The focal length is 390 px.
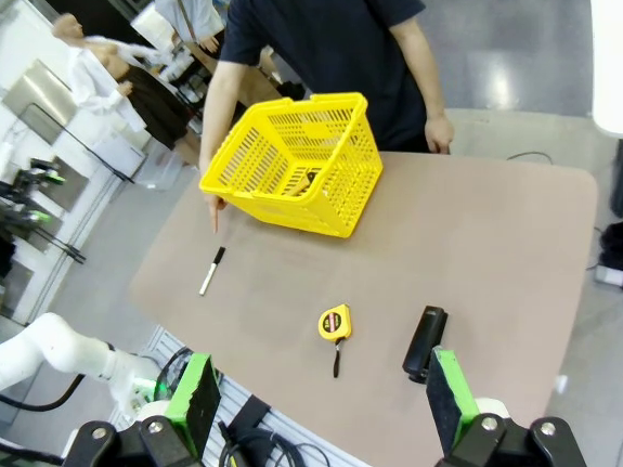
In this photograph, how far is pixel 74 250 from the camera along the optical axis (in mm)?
3445

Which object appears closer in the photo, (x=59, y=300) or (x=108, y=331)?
(x=108, y=331)

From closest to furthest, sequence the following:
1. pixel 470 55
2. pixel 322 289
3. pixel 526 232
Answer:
1. pixel 526 232
2. pixel 322 289
3. pixel 470 55

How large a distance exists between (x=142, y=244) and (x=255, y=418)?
2.412m

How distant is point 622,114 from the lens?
1.784ft

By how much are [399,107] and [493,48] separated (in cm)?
165.0

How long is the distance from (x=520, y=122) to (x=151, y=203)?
272.3 centimetres

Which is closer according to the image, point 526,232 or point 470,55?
point 526,232

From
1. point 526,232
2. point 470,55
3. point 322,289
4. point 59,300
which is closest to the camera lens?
point 526,232

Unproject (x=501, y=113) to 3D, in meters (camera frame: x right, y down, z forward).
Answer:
(0.918, -0.587, 1.711)

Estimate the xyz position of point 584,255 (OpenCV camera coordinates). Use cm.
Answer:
(41.6, 3.1, 50.2)

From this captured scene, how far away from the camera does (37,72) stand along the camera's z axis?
2.843 metres

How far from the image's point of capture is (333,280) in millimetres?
763

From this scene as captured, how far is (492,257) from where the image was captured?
600 mm

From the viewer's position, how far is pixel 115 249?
309.4cm

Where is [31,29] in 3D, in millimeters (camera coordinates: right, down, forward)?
(-2646, -1951, 2708)

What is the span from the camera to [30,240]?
10.318 feet

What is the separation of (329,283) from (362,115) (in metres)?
0.325

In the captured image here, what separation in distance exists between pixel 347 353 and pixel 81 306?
315.6cm

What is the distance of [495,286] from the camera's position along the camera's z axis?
0.574 m

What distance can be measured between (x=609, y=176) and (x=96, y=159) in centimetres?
400.9

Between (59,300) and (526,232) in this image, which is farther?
(59,300)

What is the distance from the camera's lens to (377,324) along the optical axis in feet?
2.167
